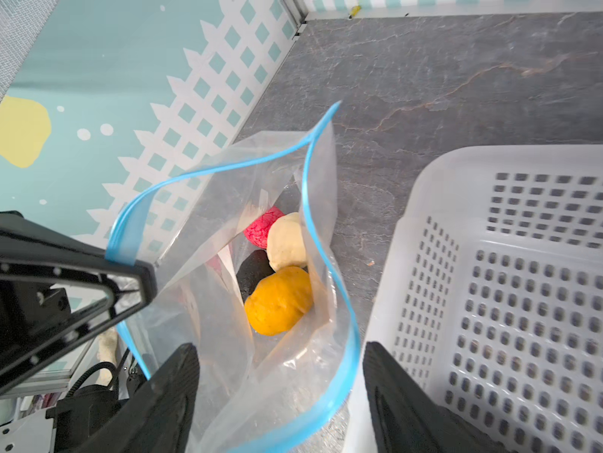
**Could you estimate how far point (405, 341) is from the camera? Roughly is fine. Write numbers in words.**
two hundred thirteen millimetres

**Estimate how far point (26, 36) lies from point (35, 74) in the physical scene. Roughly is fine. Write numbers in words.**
one hundred forty-eight millimetres

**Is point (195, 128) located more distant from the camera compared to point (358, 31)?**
yes

